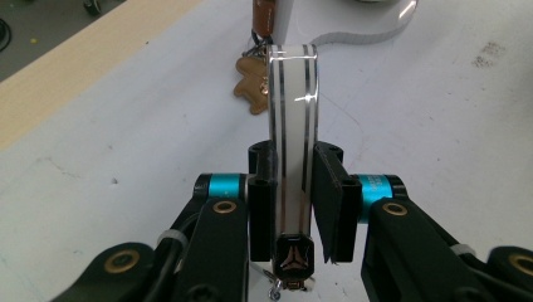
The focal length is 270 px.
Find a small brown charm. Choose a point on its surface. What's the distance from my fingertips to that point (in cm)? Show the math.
Where the fingertips would meet: pixel (291, 166), depth ~ 11.2 cm
Small brown charm: pixel (252, 86), depth ~ 26.2 cm
Ahead = object depth - fingertip depth = 26.2 - 11.2 = 15.0 cm
Right of the fingertips ~ -2.3 cm
Down from the fingertips ~ -6.8 cm
Straight-line distance = sqrt(ahead**2 + right**2 + down**2) = sqrt(15.0**2 + (-2.3)**2 + (-6.8)**2) = 16.6 cm
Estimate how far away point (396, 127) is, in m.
0.272
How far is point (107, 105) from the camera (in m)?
0.257
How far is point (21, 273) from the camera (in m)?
0.202
